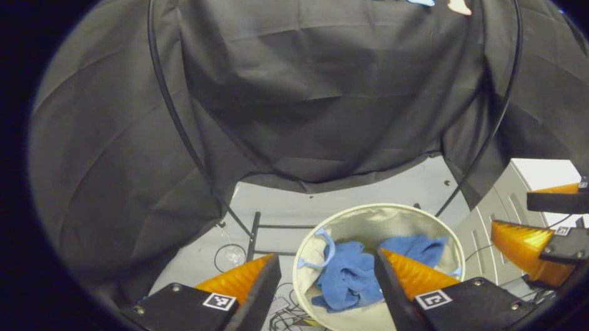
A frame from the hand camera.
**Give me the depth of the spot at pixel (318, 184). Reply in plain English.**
That's 108.3 centimeters.

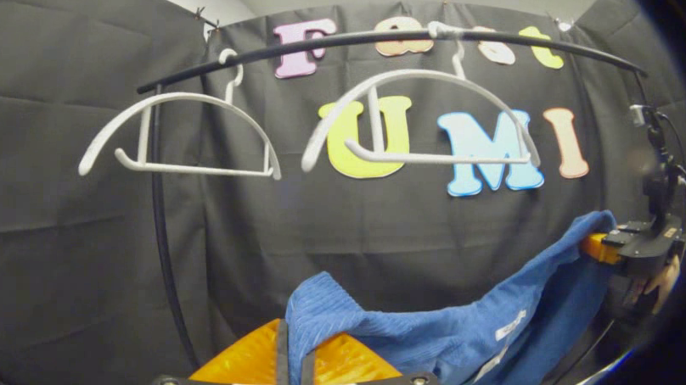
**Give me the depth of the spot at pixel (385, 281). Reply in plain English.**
That's 76.3 centimeters.

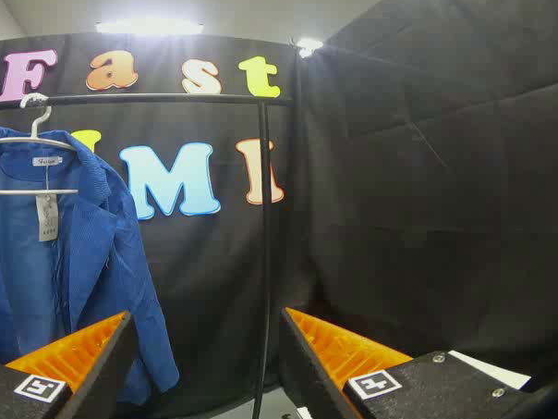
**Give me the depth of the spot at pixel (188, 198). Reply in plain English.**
That's 100.0 centimeters.

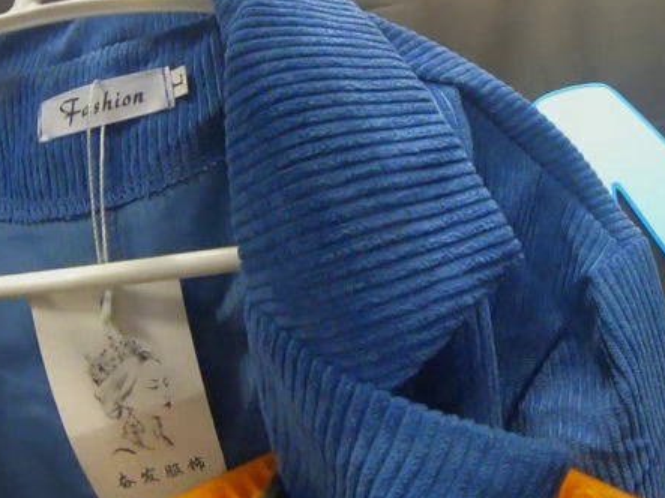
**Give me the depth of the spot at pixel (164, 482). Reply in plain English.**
That's 12.8 centimeters.

